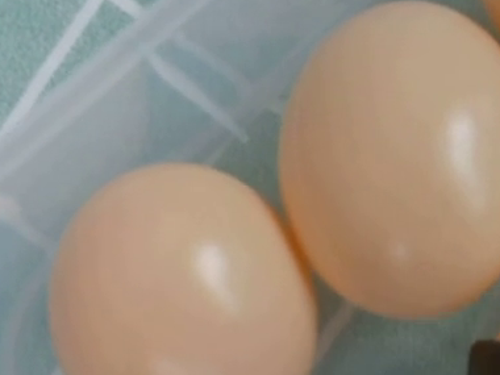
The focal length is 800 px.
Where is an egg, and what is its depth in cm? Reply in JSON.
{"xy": [183, 305], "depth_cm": 12.8}
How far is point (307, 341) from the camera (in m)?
0.140
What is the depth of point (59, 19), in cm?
17.6
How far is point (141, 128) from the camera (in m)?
0.174
